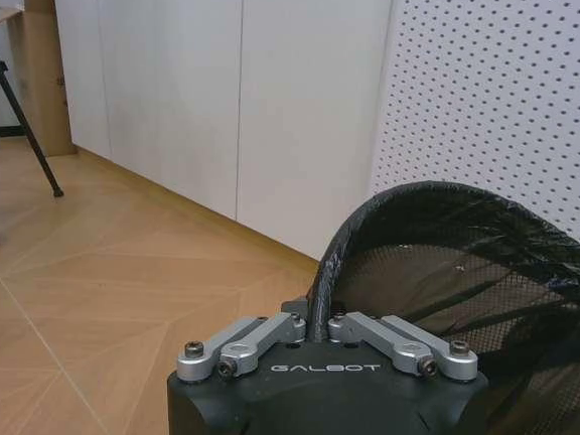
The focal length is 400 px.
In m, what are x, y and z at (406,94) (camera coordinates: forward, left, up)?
(0.677, -0.199, 0.211)

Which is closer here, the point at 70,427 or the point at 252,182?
the point at 70,427

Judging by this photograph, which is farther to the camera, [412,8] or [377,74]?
[377,74]

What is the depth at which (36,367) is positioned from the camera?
2.213 feet

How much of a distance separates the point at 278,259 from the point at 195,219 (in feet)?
1.185

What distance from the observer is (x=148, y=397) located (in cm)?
62.8

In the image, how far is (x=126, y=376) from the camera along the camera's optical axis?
665mm

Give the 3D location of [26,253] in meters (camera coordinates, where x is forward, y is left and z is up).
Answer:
(1.034, 0.688, -0.093)

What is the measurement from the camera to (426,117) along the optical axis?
0.661m

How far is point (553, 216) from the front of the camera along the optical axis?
0.565 meters

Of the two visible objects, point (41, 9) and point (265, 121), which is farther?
point (41, 9)

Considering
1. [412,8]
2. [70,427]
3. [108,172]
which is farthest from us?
[108,172]

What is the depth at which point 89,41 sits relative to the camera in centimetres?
159.0

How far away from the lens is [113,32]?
1.424 metres

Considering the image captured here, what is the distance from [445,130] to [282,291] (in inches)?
19.94

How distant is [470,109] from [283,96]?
0.444 meters

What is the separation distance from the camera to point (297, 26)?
0.848 meters

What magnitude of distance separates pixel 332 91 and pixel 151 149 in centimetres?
83.2

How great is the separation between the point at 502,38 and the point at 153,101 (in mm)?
1089

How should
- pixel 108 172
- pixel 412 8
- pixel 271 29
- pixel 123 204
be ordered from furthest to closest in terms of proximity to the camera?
pixel 108 172
pixel 123 204
pixel 271 29
pixel 412 8

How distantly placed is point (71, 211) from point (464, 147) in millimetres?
1212

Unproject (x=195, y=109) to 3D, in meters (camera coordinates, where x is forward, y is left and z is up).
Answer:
(1.171, 0.277, 0.319)

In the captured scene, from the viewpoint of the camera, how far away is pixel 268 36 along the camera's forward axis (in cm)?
91.2
